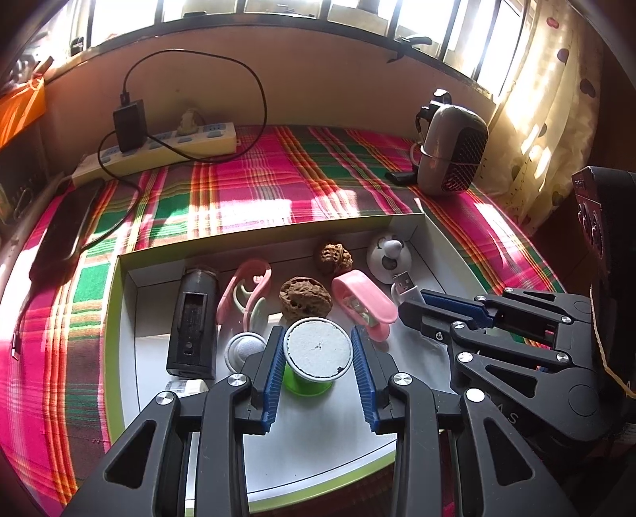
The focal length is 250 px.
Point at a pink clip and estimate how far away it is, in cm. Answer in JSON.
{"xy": [361, 298], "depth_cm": 14.5}
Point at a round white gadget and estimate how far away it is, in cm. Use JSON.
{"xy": [317, 347], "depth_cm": 11.1}
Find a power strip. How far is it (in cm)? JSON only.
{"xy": [213, 138], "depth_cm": 26.5}
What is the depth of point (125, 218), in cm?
18.6
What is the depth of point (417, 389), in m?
0.071
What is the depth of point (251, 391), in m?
0.076
